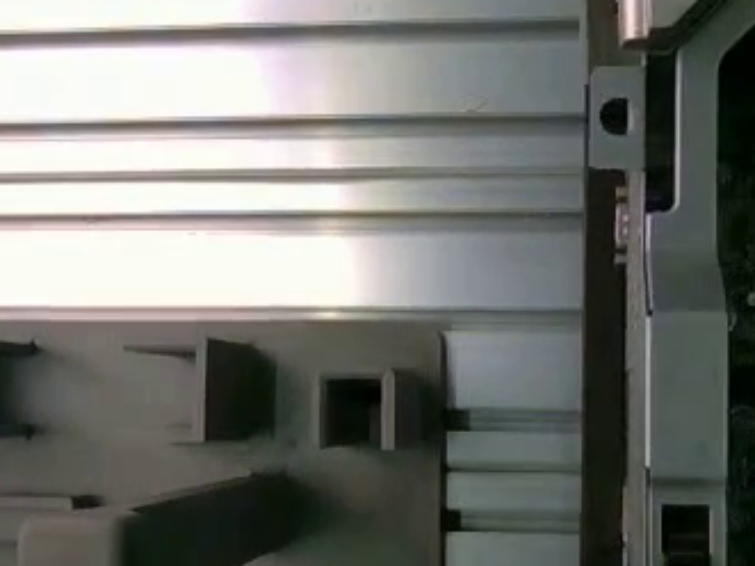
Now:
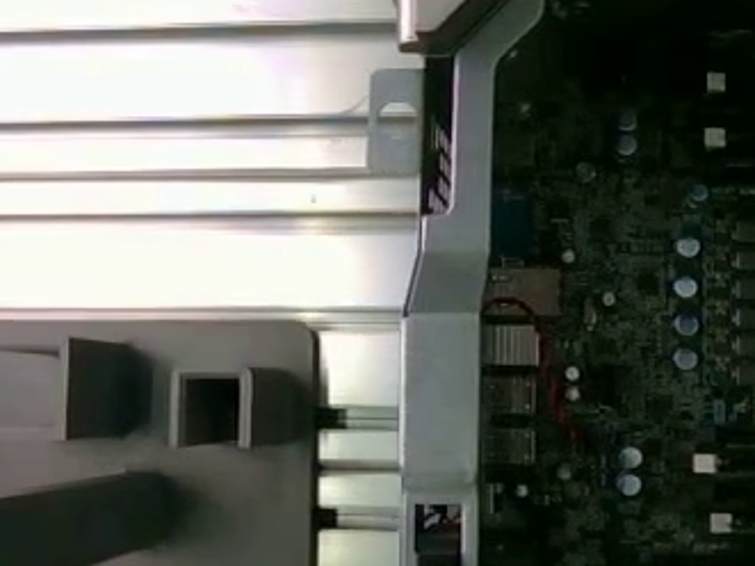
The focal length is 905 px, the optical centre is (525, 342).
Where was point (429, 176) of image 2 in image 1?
[652, 175]
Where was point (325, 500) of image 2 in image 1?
[452, 503]
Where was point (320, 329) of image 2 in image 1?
[446, 330]
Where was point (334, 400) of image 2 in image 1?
[461, 402]
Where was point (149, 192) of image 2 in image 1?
[270, 192]
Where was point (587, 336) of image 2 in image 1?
hidden
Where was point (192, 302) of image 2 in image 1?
[315, 302]
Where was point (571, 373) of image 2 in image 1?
hidden
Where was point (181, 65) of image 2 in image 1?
[302, 63]
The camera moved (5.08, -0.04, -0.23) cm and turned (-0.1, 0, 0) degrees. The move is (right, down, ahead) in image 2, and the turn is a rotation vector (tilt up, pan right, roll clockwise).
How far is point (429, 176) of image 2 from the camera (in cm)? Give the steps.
Match in image 1: (652, 175)
Lens distortion: small
With the camera's turn undone = (652, 175) rotated by (0.1, 0, 0) degrees = (652, 173)
Disparity in x = 652 - 429 = 223 px
Pixels from centre = 652 - 525 = 127 px
Depth = (focal length * move right - pixels from centre * move ahead) / disparity = (905 * 5.08 - 127 * (-0.23)) / 223 = (4597.4 - (-29.21)) / 223 = 4626.61 / 223 = 20.7 cm
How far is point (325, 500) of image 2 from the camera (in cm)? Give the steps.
Match in image 1: (452, 503)
Lens distortion: small
With the camera's turn undone = (452, 503) rotated by (0.1, 0, 0) degrees = (452, 501)
Disparity in x = 452 - 325 = 127 px
Pixels from centre = 452 - 525 = -73 px
Depth = (focal length * move right - pixels from centre * move ahead) / disparity = (905 * 5.08 - (-73) * (-0.23)) / 127 = (4597.4 - 16.79) / 127 = 4580.61 / 127 = 36.1 cm
